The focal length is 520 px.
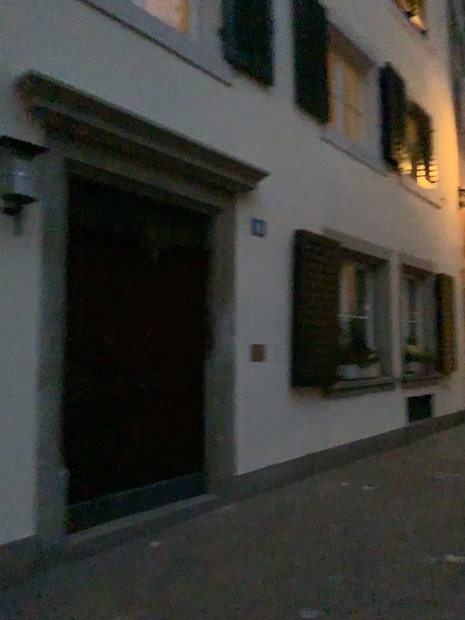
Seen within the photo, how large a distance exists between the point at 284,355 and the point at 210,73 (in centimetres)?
248

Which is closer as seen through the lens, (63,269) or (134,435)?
(63,269)

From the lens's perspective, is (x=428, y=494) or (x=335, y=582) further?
(x=428, y=494)

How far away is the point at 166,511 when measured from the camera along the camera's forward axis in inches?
149

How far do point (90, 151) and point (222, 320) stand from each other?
5.61 feet

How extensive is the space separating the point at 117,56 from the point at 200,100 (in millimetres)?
802

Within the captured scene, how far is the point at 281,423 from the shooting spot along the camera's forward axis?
4.74 m

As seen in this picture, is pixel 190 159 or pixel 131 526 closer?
pixel 131 526

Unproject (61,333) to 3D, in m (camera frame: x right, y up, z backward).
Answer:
(-1.06, -0.14, -3.21)

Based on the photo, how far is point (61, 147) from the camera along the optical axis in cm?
314

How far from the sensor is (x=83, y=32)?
3303 millimetres

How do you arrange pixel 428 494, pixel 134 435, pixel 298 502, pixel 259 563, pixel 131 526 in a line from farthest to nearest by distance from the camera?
1. pixel 428 494
2. pixel 298 502
3. pixel 134 435
4. pixel 131 526
5. pixel 259 563

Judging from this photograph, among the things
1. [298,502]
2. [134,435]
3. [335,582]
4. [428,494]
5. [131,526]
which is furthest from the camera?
[428,494]

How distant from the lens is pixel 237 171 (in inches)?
169

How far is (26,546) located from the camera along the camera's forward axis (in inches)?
115

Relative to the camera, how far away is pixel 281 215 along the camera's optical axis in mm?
4730

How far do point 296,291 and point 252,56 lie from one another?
2121 mm

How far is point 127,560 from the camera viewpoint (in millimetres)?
3113

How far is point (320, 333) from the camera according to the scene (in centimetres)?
488

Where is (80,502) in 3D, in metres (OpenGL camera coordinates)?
(-0.97, -1.23, -3.36)

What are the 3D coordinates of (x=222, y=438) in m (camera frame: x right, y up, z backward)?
(-0.08, -1.04, -4.25)

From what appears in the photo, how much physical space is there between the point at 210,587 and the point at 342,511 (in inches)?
61.6

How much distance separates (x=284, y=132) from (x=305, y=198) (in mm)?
646
